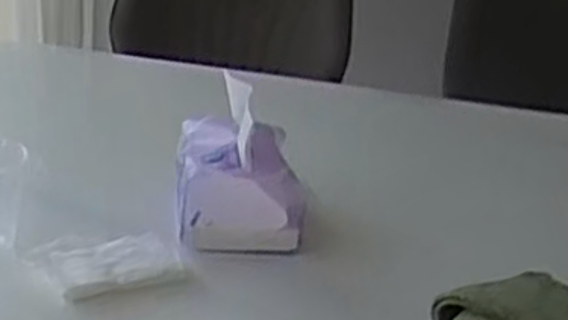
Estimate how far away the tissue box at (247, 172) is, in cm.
79.4
